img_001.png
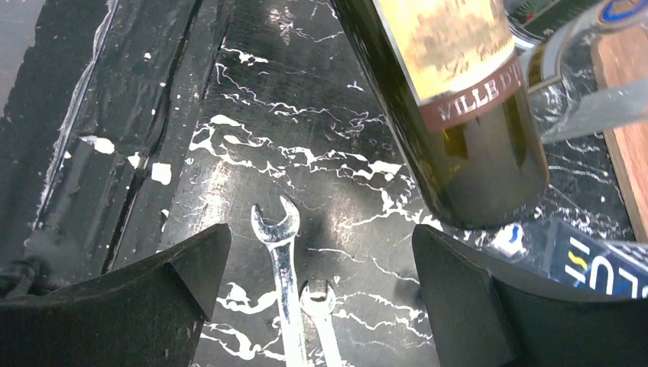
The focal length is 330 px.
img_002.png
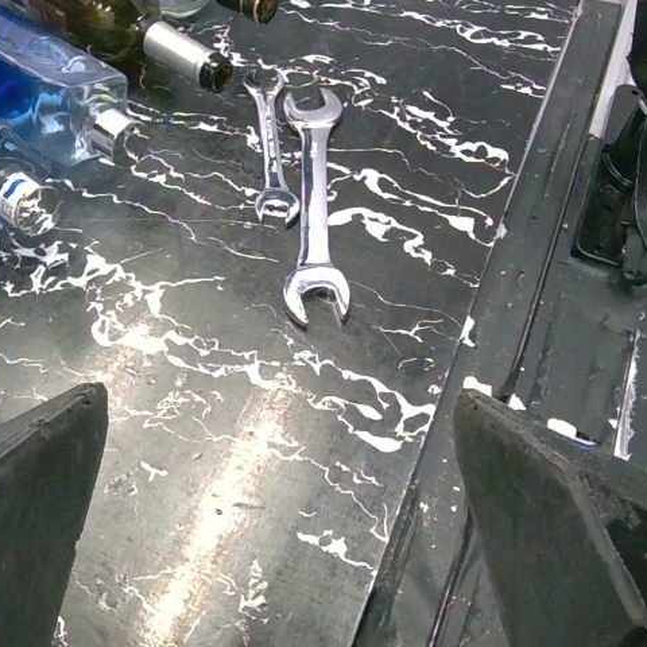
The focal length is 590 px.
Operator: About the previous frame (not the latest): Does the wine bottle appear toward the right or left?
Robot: Right.
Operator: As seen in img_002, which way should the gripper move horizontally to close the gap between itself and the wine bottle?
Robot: Left.
